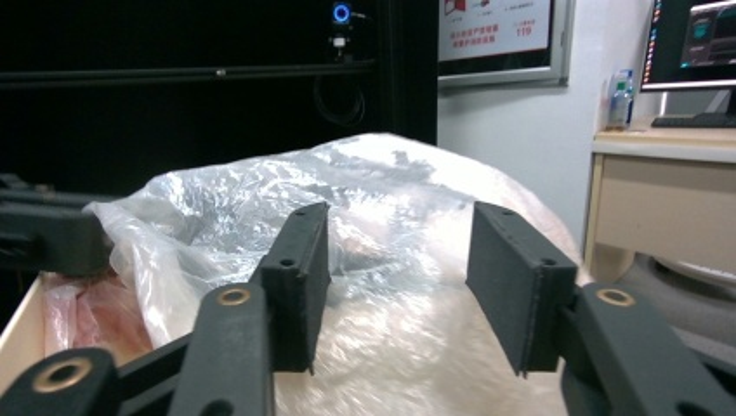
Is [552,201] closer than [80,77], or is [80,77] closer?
[80,77]

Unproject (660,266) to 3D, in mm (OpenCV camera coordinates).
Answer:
(1398, 279, 1781)

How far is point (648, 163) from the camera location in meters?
1.23

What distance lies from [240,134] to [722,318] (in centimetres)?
191.5

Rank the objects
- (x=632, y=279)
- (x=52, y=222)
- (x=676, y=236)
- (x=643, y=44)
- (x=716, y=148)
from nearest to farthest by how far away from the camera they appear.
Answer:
(x=52, y=222)
(x=716, y=148)
(x=676, y=236)
(x=643, y=44)
(x=632, y=279)

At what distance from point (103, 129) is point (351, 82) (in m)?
0.91

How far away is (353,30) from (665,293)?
1702 millimetres

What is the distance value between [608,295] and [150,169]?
51.50 inches

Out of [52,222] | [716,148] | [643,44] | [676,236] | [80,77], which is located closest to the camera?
[52,222]

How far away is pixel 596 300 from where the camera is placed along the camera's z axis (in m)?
0.07

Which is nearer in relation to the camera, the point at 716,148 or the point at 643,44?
the point at 716,148

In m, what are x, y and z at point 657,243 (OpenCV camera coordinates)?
(0.993, 0.123, 1.280)

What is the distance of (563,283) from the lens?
0.244ft

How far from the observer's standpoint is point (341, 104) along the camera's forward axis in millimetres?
1571

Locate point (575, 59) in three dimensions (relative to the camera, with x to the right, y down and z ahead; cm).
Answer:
(72.1, -51.2, 129.4)

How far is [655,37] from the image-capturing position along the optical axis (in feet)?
4.72

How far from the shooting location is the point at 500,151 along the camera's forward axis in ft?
5.24

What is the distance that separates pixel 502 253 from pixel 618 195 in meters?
1.51

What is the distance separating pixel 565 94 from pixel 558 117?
82 millimetres

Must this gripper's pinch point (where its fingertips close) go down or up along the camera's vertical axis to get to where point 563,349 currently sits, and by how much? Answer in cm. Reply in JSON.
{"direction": "down", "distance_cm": 2.2}

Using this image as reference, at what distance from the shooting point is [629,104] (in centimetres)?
129.5

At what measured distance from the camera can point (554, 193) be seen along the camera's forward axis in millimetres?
1474

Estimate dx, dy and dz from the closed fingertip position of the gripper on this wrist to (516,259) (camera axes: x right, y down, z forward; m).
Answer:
(0.024, 0.005, -0.031)

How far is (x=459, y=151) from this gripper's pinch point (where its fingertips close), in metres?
1.72

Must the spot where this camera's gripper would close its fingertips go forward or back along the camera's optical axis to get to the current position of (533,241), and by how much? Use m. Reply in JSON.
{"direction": "back", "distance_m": 0.027}

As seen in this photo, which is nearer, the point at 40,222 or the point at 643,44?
the point at 40,222

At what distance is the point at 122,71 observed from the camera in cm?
101.9
